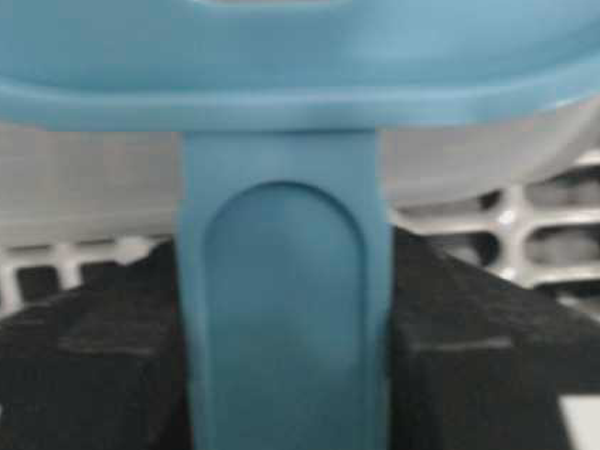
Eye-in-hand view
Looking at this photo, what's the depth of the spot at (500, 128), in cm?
10.7 cm
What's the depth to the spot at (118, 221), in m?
0.115 m
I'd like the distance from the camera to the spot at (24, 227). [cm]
11.6 cm
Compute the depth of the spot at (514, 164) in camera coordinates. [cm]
10.9 cm
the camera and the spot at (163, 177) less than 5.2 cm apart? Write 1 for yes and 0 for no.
0
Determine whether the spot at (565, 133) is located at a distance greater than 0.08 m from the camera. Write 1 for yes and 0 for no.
1
